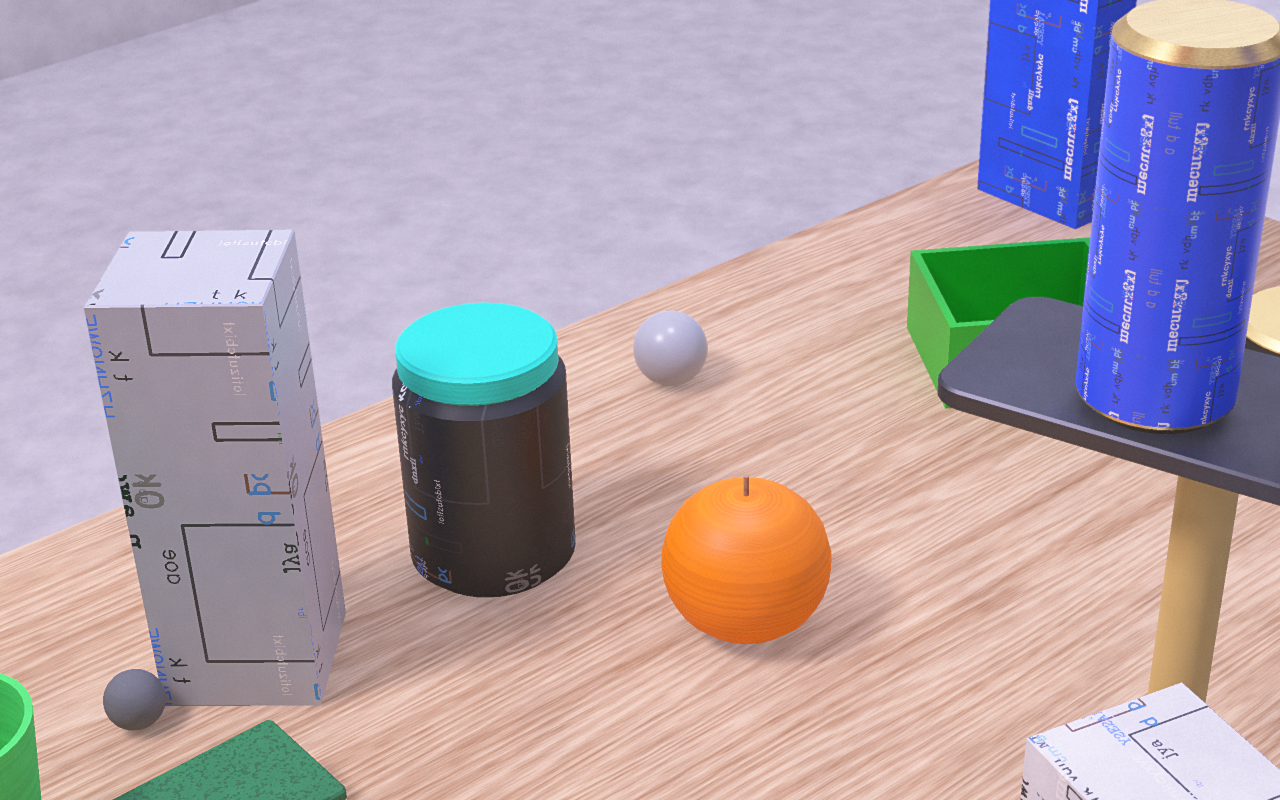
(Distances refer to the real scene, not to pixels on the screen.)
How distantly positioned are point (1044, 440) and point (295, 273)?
17.06 inches

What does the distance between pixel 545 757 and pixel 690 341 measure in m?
0.316

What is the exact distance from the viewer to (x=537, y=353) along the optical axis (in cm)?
87.8

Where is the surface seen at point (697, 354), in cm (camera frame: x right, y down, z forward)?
(3.2, -2.6, 107.3)

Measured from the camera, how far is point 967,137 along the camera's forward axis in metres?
3.200

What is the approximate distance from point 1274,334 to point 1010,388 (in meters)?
0.455

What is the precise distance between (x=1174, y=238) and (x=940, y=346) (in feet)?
1.551

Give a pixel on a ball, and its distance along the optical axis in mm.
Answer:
(670, 348), 1066 mm

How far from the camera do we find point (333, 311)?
2730mm

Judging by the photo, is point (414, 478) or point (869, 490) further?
point (869, 490)

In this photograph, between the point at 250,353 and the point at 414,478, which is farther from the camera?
the point at 414,478

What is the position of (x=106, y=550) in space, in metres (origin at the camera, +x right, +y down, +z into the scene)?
(-0.271, 0.076, 0.968)

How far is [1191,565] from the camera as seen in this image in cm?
67.2

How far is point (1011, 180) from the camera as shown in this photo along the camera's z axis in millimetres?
1281

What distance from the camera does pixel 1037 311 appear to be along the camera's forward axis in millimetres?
706

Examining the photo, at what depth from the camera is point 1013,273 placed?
1128 mm

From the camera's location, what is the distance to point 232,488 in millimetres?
799

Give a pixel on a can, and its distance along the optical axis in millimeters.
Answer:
[1178, 212], 586 millimeters

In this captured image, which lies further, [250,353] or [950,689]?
[950,689]
